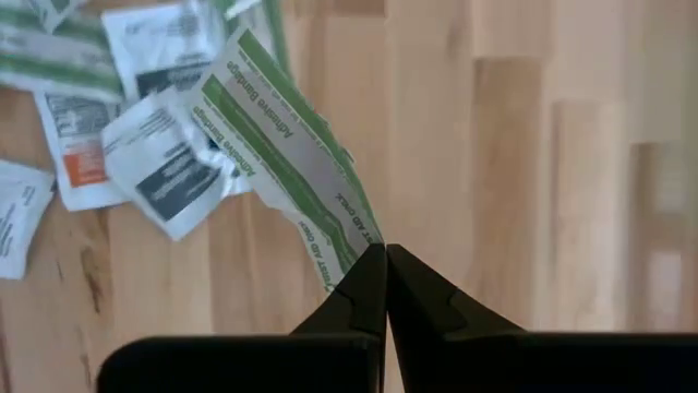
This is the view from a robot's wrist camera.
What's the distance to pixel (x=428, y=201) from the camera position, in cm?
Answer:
18.0 centimeters
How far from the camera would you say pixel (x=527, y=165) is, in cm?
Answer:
18.6 centimeters
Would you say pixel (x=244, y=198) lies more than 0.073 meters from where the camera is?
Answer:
Yes
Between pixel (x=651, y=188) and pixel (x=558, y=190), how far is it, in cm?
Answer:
5.7 centimeters
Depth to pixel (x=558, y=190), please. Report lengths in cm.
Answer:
18.9 centimeters
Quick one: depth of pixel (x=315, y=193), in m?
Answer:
0.115 meters
